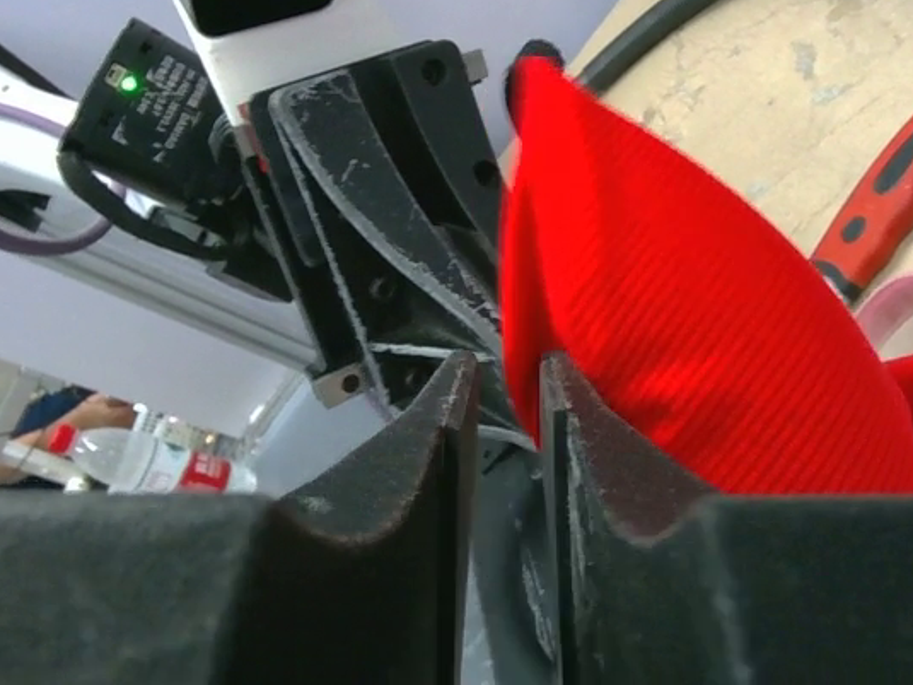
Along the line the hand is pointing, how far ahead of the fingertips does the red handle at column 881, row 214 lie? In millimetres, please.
approx. 163mm
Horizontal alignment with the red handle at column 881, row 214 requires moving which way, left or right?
right
